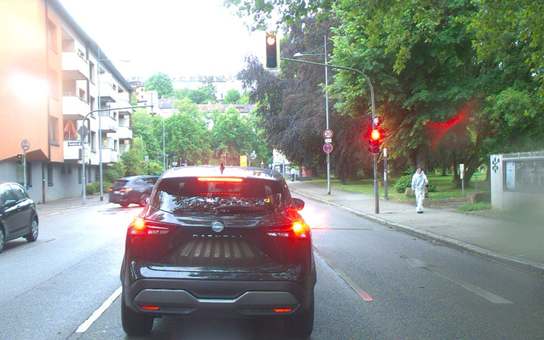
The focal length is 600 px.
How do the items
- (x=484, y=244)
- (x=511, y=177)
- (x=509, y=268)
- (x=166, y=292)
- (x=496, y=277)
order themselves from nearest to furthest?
1. (x=166, y=292)
2. (x=496, y=277)
3. (x=509, y=268)
4. (x=484, y=244)
5. (x=511, y=177)

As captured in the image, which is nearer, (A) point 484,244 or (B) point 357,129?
(A) point 484,244

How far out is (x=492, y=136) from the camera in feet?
126

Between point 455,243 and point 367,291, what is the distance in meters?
6.50

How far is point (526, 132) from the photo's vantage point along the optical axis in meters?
31.8

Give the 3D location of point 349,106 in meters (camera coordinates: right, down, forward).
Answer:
(4.11, -3.22, 32.17)

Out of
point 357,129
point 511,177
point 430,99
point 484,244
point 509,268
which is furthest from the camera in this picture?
point 357,129

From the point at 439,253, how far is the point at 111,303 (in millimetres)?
7570

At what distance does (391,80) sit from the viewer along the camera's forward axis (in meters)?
33.1

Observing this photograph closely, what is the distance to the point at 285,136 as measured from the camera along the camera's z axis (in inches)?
2124

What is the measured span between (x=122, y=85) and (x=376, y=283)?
63.2 m

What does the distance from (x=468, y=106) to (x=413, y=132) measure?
412cm

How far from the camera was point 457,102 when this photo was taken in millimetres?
32078

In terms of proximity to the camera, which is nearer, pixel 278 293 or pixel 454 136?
pixel 278 293

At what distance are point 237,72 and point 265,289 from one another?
5988 centimetres

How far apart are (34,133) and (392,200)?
19.7m

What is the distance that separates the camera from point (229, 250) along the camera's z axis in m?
5.09

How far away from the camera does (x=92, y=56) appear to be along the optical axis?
4909 cm

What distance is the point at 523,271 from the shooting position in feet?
33.3

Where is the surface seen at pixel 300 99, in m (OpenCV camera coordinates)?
(2.32, -5.58, 49.80)

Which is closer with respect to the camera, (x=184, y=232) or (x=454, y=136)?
(x=184, y=232)

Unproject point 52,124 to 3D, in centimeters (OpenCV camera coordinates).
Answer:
(-1386, -275, 3725)

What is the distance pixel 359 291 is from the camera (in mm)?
8159
